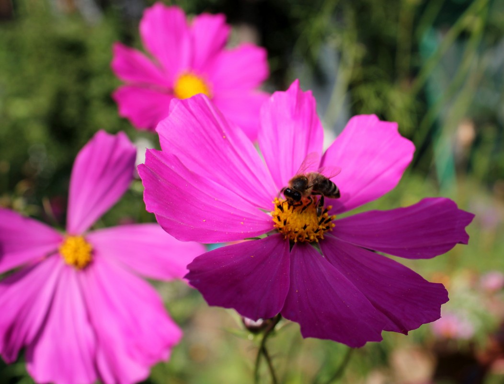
range to the pink cosmos flower @ 299,237: 16 cm.
the bee distance from viewpoint: 17 cm.
Distance (the flower disc floret @ 301,221, the pink petal @ 408,229): 2 cm.
camera-to-pink petal @ 408,229 distance: 16 cm.
spatial distance point 111,285 to the bee @ 311,184: 6 cm.
point 142,291 depth estimate: 19 cm.
